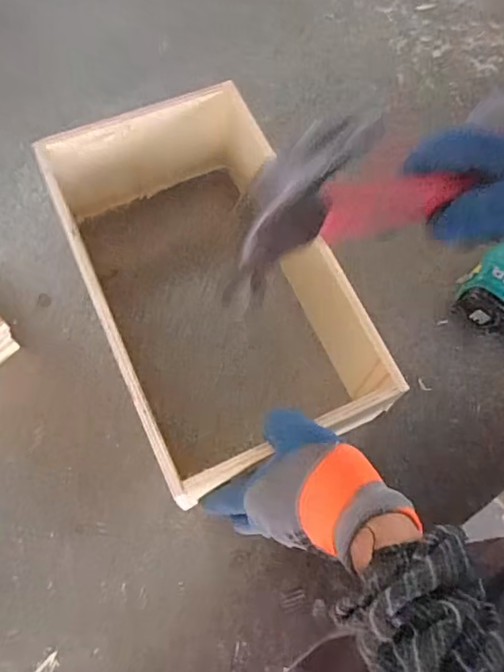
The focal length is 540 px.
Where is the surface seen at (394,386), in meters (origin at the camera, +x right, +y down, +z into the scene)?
(0.115, 0.040, 0.433)

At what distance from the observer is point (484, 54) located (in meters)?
0.737

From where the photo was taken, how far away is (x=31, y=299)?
22.56 inches

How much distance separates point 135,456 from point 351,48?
0.598m

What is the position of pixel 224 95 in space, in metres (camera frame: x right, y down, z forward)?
(-0.027, -0.235, 0.527)

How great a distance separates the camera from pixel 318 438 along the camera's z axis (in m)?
0.376

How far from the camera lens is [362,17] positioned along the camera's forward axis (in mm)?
750

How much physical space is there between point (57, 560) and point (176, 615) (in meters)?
0.115

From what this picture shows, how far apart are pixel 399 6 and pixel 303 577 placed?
754 mm

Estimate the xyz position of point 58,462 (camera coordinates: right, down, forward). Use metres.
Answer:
(-0.182, 0.119, 0.509)

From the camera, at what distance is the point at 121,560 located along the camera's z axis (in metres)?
0.480

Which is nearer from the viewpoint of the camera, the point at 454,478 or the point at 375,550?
the point at 375,550

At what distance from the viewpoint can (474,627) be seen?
298 mm

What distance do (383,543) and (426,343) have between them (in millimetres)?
286

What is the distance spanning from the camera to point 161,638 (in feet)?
1.518

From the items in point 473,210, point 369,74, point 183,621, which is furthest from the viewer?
point 369,74

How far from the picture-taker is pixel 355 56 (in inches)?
28.45

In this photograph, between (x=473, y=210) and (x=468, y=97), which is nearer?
(x=473, y=210)

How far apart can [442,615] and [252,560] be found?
22.5 centimetres

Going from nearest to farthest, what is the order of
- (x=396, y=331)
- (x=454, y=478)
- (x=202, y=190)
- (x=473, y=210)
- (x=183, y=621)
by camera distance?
(x=473, y=210), (x=183, y=621), (x=454, y=478), (x=396, y=331), (x=202, y=190)

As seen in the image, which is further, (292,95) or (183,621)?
(292,95)

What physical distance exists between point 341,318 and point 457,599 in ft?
0.956

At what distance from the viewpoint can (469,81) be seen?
28.09 inches
